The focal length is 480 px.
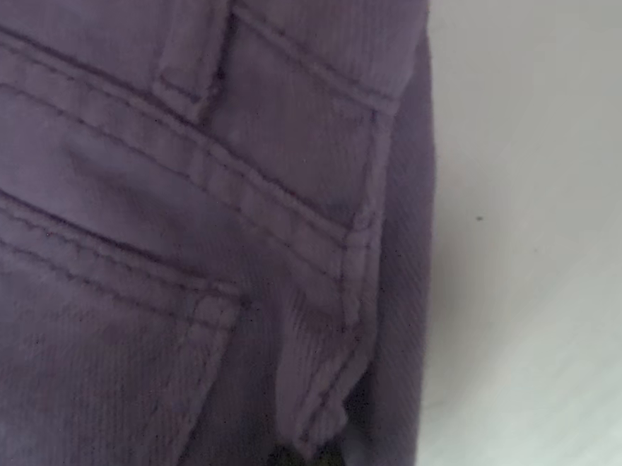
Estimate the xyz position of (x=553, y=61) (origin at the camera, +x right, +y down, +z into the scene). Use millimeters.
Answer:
(51, -34, 100)

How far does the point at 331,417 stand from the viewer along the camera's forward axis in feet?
0.30

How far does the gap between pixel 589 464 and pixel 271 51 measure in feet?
0.35

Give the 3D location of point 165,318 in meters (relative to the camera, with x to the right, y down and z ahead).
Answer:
(-0.031, 0.016, 0.101)

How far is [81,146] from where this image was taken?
9.4 centimetres

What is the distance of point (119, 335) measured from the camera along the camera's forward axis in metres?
0.10

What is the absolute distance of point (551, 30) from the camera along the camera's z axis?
99mm

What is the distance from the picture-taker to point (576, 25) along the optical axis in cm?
9.8

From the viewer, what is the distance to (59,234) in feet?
0.32

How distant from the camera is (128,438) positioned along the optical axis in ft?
0.34

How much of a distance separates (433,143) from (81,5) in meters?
0.08

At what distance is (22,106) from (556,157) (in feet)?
0.36

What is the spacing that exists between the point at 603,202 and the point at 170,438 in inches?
4.01

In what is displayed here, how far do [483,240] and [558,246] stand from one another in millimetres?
15

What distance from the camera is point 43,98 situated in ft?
0.30

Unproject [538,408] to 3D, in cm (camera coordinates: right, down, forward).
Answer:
(5.0, 3.6, 10.8)

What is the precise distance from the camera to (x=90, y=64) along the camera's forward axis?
0.304 feet

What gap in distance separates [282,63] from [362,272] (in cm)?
4.3
